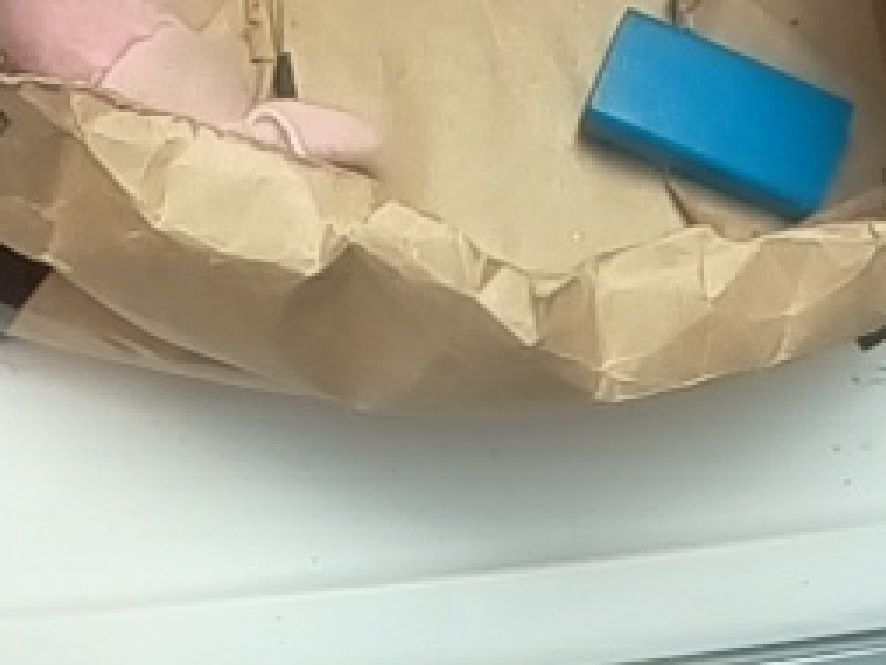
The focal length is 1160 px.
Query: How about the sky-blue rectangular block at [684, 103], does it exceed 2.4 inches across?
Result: No
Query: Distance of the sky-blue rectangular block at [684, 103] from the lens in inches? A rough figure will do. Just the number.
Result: 11
